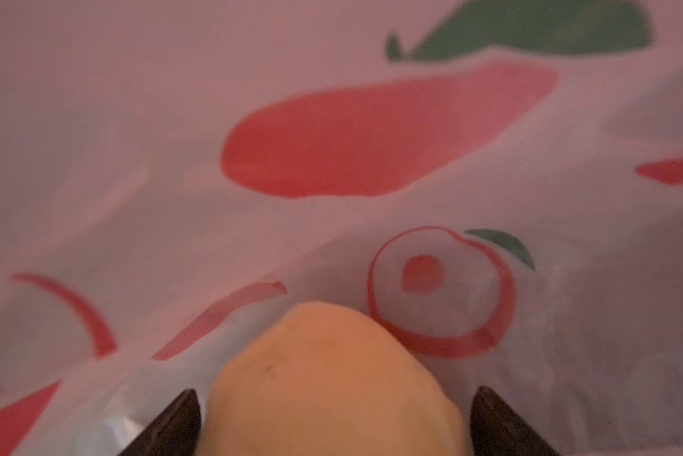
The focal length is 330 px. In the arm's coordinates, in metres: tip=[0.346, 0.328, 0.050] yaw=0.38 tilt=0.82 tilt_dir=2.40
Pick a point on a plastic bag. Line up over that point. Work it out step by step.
Plastic bag: pixel (186, 136)
Where the gripper would land: (328, 408)
Error right in the picture: about -0.100 m
Error up in the picture: about 0.115 m
Picture right, in the arm's axes = (cos(yaw), sin(yaw)) = (cos(0.38), sin(0.38)) = (0.929, 0.371)
Picture up, in the arm's axes = (-sin(yaw), cos(yaw)) = (-0.371, 0.929)
Move = error right * picture right + error up * picture up = -0.100 * (0.929, 0.371) + 0.115 * (-0.371, 0.929) = (-0.136, 0.070) m
New position = tip + move = (0.346, 0.328) + (-0.136, 0.070) = (0.210, 0.398) m
Distance to move = sqrt((-0.136)^2 + 0.070^2) = 0.153 m
Lined up already (within 0.02 m)? 0.153 >= 0.02, so no
